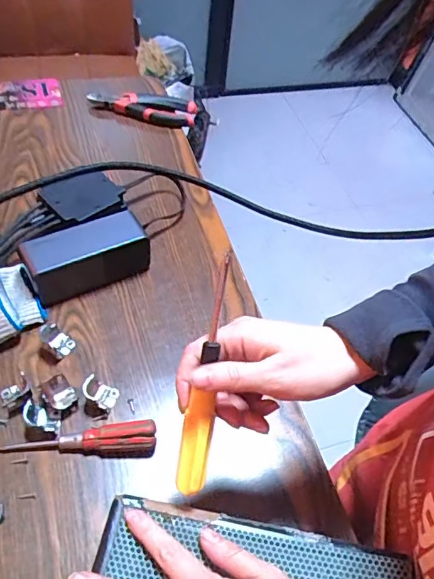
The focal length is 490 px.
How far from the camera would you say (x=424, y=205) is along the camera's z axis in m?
2.103

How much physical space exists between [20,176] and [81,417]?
336 mm

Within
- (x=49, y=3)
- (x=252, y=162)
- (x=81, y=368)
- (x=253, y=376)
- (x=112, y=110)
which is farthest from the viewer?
(x=252, y=162)

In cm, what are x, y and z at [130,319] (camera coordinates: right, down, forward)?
(-9.1, 3.3, 52.7)

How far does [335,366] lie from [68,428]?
10.39 inches

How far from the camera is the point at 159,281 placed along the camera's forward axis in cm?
56.2

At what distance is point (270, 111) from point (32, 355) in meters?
1.722

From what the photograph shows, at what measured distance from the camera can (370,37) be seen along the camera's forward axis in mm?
2167

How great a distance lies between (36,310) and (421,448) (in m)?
0.377

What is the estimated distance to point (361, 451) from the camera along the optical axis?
20.07 inches

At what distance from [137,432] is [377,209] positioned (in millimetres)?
1799

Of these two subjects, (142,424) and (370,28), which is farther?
(370,28)

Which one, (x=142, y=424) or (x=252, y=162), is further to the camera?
(x=252, y=162)

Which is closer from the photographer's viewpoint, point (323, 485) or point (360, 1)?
point (323, 485)

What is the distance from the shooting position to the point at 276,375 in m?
0.293

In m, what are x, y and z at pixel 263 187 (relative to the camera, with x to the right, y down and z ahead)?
(0.181, -0.392, 1.941)

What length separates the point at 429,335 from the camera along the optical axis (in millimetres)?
297

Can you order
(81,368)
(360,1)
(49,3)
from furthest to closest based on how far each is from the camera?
(360,1)
(49,3)
(81,368)

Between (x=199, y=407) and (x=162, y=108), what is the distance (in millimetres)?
546

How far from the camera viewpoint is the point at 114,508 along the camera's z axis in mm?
326

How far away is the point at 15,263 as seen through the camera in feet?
1.767

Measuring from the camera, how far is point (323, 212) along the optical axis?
78.61 inches

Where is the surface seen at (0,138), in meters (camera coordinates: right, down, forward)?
(-0.286, -0.199, 0.677)
